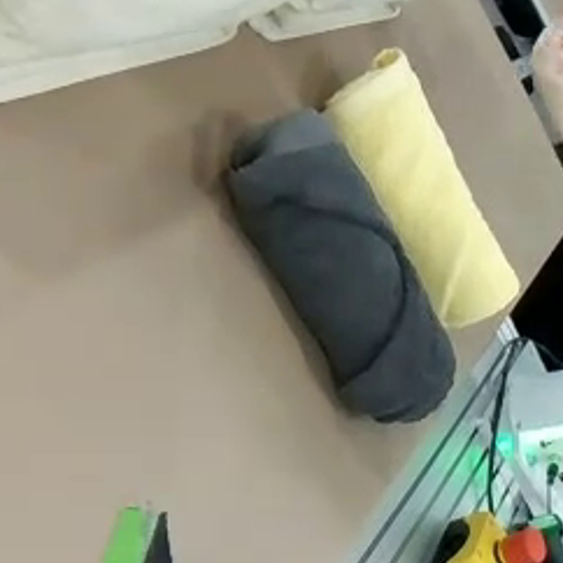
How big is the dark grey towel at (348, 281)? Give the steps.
Real size: about 20.5 cm
Opposite edges: (261, 128), (424, 416)
Apparent size = sqrt((424 - 261)^2 + (416 - 128)^2) = 331 px
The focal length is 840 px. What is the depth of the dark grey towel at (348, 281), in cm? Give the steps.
Distance from the camera = focal length * real size / apparent size = 840 * 20.5 / 331 = 52.0 cm
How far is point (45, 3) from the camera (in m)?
0.325
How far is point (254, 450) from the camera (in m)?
0.472
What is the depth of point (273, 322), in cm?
52.2
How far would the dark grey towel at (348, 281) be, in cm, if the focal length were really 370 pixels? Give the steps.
Distance from the camera = focal length * real size / apparent size = 370 * 20.5 / 331 = 22.9 cm
